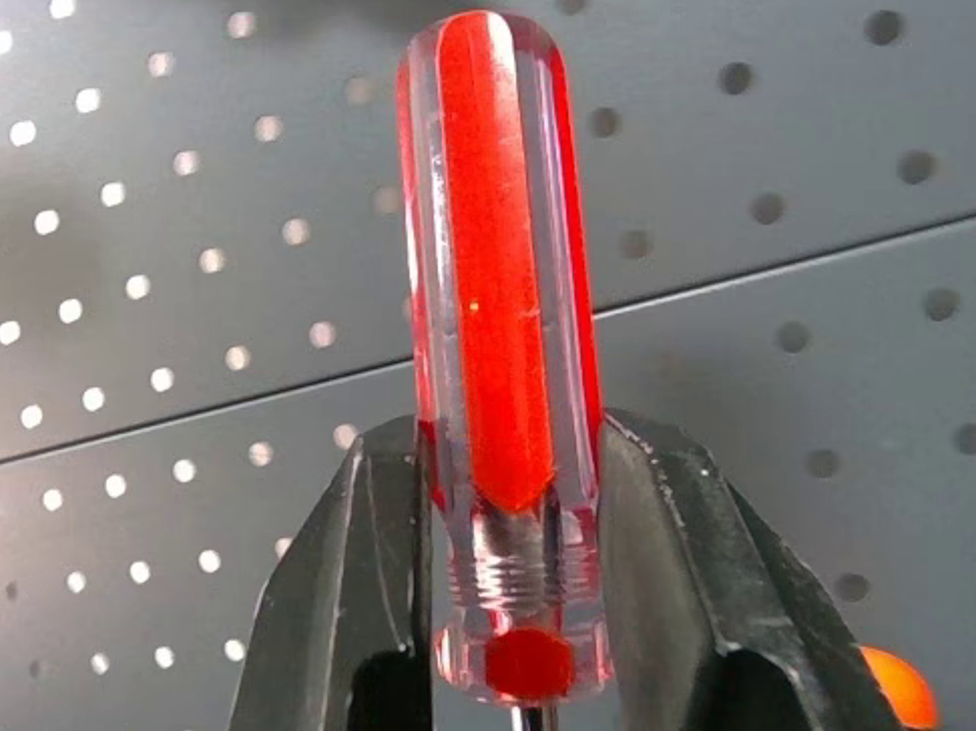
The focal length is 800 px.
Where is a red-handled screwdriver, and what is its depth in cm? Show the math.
Pixel: (501, 290)
Edge pixels: (420, 415), (598, 401)
Size in the image = sqrt((598 - 420)^2 + (415 - 401)^2) = 179 px
Physical size: about 2.3 cm
Distance from the camera = focal length * physical size / size in the image = 800 * 2.3 / 179 = 10.3 cm
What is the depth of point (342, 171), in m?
0.184
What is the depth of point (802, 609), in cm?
6.6
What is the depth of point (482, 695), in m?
0.096
